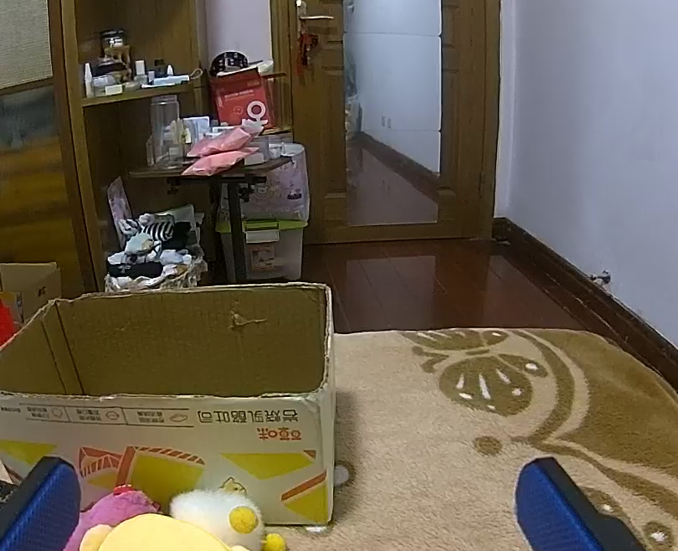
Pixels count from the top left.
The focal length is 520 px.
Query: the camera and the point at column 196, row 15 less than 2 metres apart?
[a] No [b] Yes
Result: b
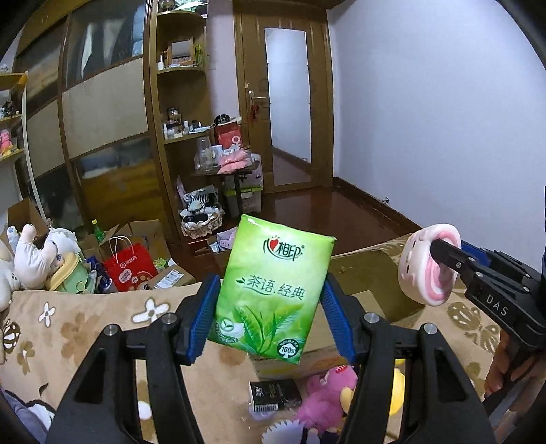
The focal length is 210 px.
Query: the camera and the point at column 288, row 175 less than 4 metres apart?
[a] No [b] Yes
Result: b
